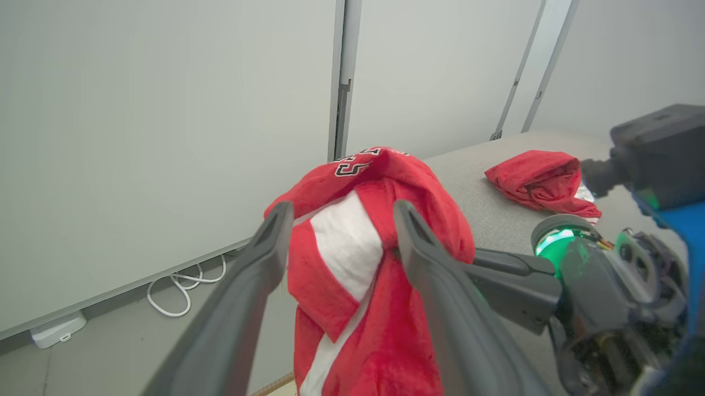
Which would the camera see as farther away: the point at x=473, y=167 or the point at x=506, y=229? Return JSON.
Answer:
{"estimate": "point at x=473, y=167"}
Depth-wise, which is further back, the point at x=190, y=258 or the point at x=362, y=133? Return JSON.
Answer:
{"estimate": "point at x=362, y=133"}
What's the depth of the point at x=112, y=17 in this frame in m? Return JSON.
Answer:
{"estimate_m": 0.401}
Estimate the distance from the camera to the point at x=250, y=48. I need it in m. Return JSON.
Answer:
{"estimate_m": 0.554}
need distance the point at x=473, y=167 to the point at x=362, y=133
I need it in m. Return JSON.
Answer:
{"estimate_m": 0.379}
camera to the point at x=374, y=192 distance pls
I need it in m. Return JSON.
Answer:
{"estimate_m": 0.157}
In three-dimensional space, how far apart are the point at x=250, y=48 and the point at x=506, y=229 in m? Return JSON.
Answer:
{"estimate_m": 0.601}
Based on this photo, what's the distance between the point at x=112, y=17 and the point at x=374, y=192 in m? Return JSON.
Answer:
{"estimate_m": 0.539}
